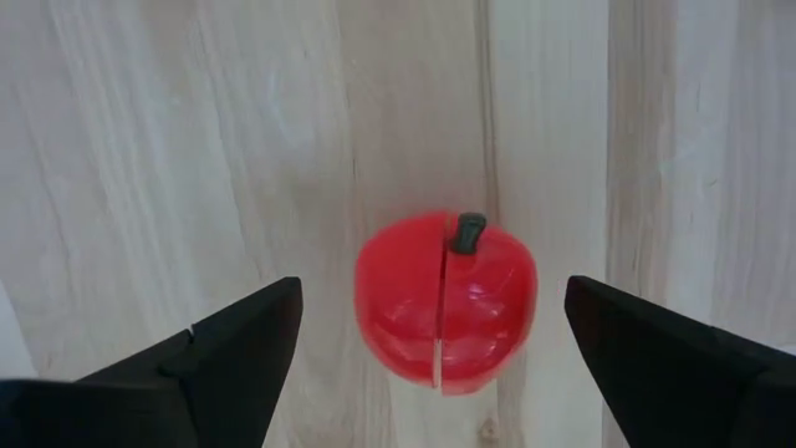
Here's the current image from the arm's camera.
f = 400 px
How far do you have to raise or lower the gripper, in its own frame, to point straight at the round red toy fruit?
up by 0.010 metres

